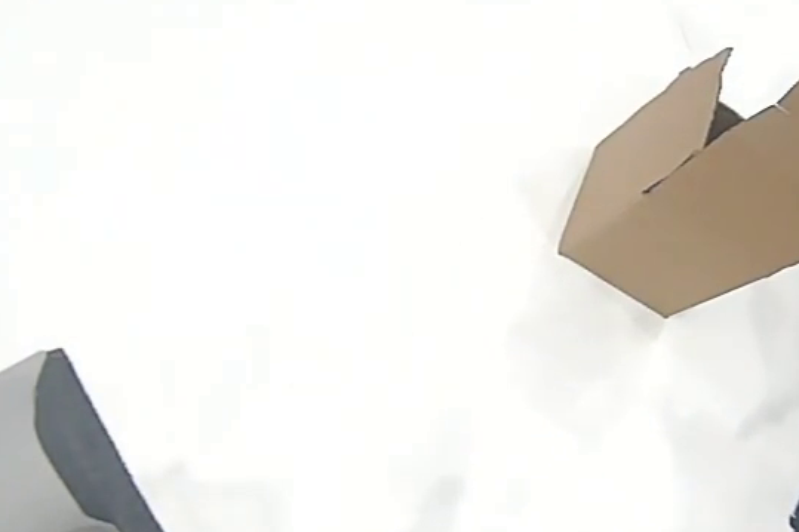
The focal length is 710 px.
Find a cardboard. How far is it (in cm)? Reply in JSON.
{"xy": [691, 205], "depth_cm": 33.0}
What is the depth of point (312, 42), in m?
0.357
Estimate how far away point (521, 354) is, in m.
0.375
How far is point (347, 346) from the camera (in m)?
0.335
